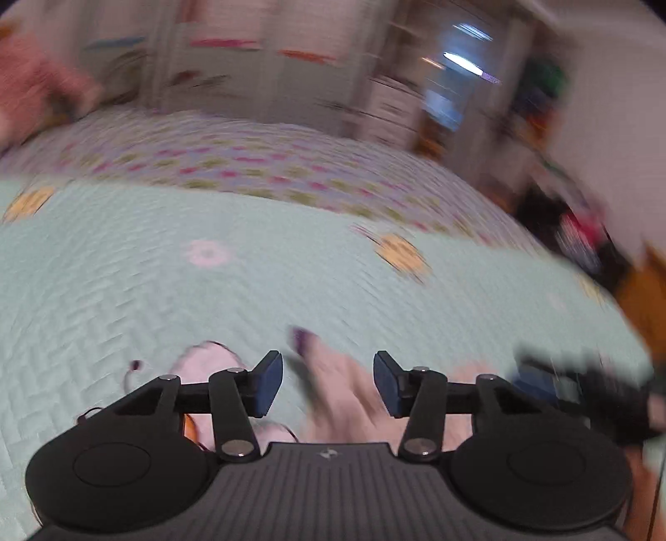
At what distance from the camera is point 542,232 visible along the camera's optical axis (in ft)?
4.08

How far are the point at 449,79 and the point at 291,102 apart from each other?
58.36 inches

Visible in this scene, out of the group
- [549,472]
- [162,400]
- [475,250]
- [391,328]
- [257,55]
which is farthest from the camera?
[257,55]

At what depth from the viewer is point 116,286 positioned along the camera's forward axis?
0.806 feet

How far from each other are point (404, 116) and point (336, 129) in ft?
1.51

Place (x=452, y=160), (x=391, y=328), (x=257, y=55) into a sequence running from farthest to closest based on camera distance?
(x=452, y=160), (x=257, y=55), (x=391, y=328)

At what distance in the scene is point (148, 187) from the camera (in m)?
0.42

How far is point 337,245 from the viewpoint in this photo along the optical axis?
1.340ft

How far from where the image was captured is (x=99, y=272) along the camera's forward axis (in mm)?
252

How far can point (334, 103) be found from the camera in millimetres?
1733

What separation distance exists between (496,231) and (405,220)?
0.950 ft

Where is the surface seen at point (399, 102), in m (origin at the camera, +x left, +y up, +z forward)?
(-0.468, 1.165, 1.737)

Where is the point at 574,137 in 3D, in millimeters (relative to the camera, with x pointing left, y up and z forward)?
(-1667, 974, 1411)

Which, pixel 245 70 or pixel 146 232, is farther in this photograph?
pixel 245 70

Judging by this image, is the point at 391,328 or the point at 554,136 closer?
the point at 391,328

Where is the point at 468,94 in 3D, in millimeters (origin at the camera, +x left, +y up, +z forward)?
(-1227, 1628, 2120)

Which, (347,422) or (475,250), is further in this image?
(475,250)

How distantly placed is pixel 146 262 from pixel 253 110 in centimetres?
173.4

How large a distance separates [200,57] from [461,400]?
2.02 metres

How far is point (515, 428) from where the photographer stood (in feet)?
0.19

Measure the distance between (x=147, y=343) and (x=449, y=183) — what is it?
38.77 inches

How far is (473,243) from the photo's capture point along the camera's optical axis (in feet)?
1.79

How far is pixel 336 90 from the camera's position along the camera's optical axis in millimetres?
1682
